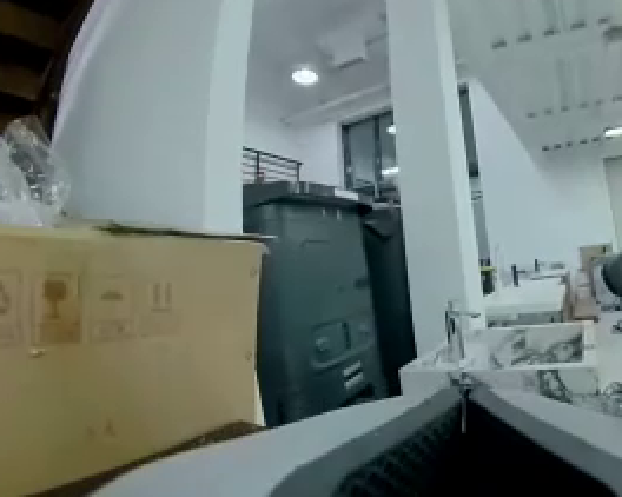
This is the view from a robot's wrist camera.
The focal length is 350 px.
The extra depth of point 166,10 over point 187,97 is 19.1 cm.
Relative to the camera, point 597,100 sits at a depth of 298.9 cm.
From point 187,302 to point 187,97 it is 58.6 cm.
